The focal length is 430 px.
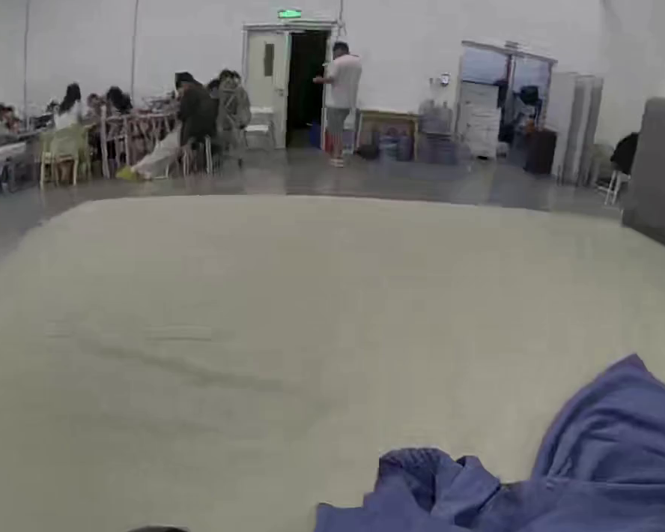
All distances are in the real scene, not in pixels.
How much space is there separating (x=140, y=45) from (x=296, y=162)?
3683 millimetres

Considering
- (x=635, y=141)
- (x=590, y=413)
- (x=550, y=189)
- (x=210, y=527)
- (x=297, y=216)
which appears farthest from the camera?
(x=550, y=189)

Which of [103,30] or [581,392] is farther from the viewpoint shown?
[103,30]

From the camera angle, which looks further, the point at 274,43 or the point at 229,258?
the point at 274,43

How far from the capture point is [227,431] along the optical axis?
1.306 ft

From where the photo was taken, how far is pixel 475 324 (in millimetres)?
606

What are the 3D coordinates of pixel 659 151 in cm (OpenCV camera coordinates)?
(108.2, -44.0, 113.7)

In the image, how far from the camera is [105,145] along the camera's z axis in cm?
495.5

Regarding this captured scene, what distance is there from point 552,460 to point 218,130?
5.242 metres

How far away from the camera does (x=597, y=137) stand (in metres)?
6.490

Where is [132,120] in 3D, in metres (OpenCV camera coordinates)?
(-2.434, -1.763, 4.702)

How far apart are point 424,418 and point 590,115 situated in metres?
6.964

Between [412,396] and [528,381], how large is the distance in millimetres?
153

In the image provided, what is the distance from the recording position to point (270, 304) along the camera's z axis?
660 millimetres

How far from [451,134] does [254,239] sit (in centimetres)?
615.4

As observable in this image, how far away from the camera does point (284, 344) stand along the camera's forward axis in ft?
1.808

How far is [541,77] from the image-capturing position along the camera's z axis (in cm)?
665.1

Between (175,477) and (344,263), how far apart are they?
1.814ft

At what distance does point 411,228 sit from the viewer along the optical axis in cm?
108.8

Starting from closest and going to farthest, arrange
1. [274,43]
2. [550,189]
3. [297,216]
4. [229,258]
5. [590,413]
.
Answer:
[590,413] < [229,258] < [297,216] < [550,189] < [274,43]

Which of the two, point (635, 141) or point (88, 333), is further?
point (635, 141)

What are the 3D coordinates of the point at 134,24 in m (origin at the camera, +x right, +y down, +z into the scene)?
(-3.523, -4.108, 6.208)

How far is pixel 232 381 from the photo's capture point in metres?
0.476
